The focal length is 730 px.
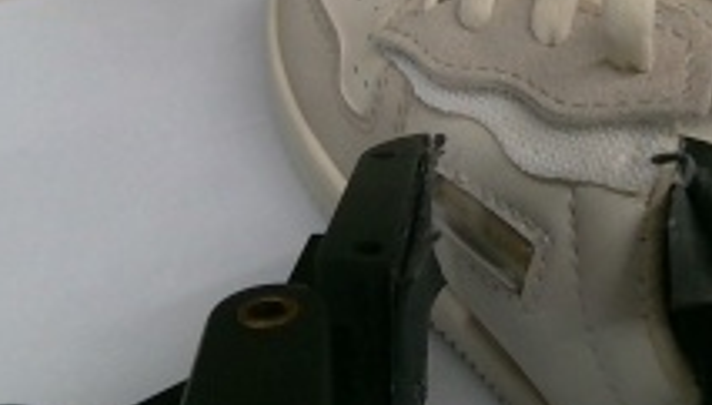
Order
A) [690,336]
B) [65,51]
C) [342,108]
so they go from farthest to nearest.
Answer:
[65,51] > [342,108] > [690,336]

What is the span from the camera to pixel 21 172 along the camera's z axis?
0.162 meters

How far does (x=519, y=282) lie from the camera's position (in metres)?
0.098

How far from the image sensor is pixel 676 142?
92 mm

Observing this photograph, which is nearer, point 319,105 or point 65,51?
point 319,105

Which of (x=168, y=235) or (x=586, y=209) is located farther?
(x=168, y=235)

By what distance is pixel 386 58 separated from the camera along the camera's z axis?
0.418 ft

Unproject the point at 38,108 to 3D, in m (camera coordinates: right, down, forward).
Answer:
(-0.067, -0.021, 0.170)

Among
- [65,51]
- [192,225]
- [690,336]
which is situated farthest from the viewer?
[65,51]

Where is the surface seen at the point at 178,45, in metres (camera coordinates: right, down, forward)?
(-0.041, -0.037, 0.180)

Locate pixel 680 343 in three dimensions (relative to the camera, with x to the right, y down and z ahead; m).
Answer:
(0.039, 0.017, 0.084)

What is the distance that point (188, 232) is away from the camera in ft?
0.508

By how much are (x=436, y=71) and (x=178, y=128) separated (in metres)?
0.076

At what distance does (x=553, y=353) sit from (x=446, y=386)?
43mm

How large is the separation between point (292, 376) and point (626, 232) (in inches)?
1.88

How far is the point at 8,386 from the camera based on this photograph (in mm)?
140

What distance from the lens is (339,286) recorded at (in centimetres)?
7.5

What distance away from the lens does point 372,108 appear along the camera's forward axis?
0.129 m

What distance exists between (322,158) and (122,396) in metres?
0.054

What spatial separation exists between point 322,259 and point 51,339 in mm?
88

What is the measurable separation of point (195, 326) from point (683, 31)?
102 mm

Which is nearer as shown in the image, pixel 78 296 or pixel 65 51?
pixel 78 296

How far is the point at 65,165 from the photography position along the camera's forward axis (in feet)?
0.535
